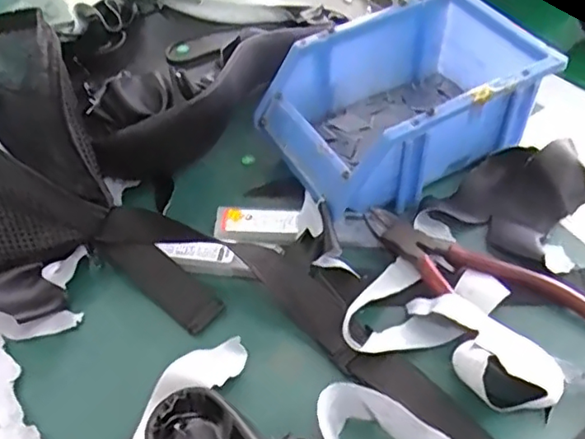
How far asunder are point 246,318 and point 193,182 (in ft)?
0.418

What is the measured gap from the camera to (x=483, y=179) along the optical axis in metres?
0.431

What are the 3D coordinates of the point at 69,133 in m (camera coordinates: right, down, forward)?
(-0.145, -0.056, 0.383)

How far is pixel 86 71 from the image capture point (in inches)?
19.03

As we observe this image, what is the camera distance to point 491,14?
0.451m

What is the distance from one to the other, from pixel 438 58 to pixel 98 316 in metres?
0.344

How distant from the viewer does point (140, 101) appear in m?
0.408

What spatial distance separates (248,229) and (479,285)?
153mm

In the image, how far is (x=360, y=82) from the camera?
47.8 cm

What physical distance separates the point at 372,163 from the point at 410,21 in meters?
0.153

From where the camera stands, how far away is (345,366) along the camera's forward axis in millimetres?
342

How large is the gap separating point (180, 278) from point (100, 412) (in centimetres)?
9.8

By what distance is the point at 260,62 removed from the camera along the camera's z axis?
1.536ft

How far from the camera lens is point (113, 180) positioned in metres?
0.442

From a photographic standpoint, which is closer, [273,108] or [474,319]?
[474,319]

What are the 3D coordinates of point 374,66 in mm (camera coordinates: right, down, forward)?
(64, -121, 475)

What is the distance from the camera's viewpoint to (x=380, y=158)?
1.212 ft

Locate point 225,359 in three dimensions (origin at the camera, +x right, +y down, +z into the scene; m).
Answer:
(-0.040, 0.082, 0.346)

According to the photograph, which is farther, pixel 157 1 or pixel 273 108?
pixel 157 1

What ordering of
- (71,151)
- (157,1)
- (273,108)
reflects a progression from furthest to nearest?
(157,1) > (273,108) > (71,151)

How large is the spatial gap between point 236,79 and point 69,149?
0.127 m

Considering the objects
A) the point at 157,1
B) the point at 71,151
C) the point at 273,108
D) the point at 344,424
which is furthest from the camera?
the point at 157,1

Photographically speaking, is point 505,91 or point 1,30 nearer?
point 505,91
